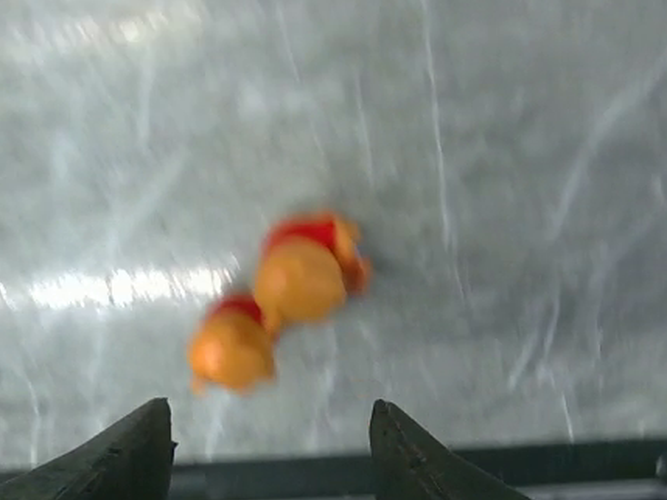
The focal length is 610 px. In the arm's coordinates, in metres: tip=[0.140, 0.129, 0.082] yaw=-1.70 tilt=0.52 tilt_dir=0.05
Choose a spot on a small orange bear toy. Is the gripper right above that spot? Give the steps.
Small orange bear toy: at (229, 356)
Going straight down, the gripper lands at: (301, 317)
Offset right in the image ≈ -0.017 m
Offset up in the image ≈ 0.003 m
Image right, in the arm's axes = (cos(yaw), sin(yaw)) = (cos(-1.70), sin(-1.70)) = (-0.129, -0.992)
Image up, in the arm's axes = (-sin(yaw), cos(yaw)) = (0.992, -0.129)
Move = offset right × image right + offset up × image up = -0.017 × (-0.129, -0.992) + 0.003 × (0.992, -0.129) = (0.005, 0.016) m
Goal = tip + move = (0.140, 0.129) + (0.005, 0.016) = (0.145, 0.145) m
Distance to move = √(0.005² + 0.016²) = 0.017 m
Lined up (within 0.02 m)? 0.017 < 0.02, so yes
